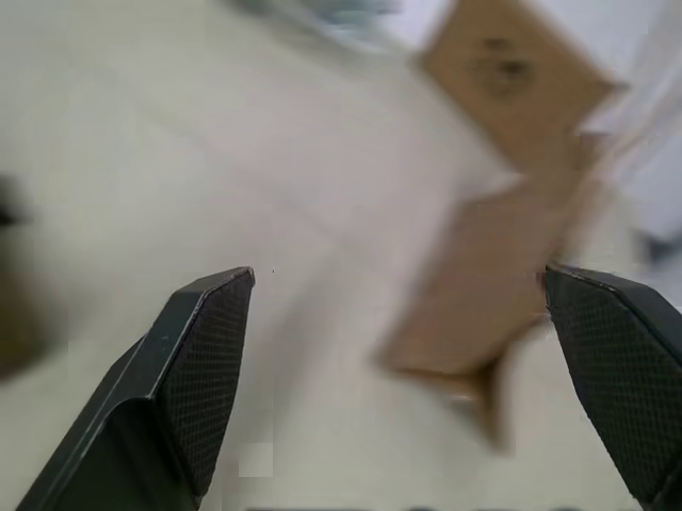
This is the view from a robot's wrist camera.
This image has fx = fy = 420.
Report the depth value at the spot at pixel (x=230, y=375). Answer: Around 8.4 cm
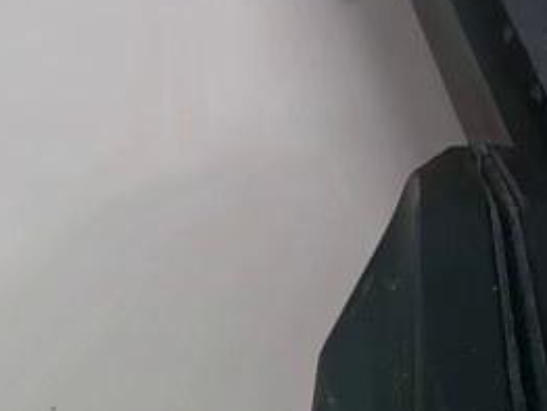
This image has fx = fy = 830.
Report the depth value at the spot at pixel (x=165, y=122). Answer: Around 13.5 cm
